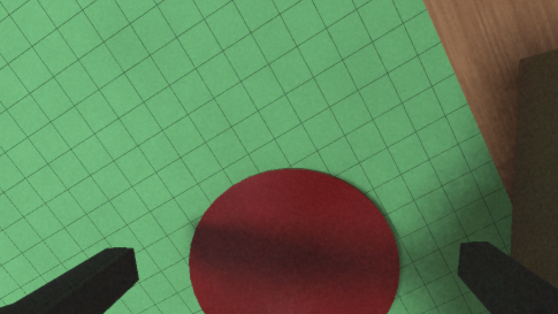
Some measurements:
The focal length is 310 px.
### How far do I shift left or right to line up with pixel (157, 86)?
Just about 5.8cm to the left.

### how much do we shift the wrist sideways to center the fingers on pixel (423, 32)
It comes to 4.8cm to the right.

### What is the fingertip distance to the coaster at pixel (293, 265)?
Around 3.4cm to the coaster.

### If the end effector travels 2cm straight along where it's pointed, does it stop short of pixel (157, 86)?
yes

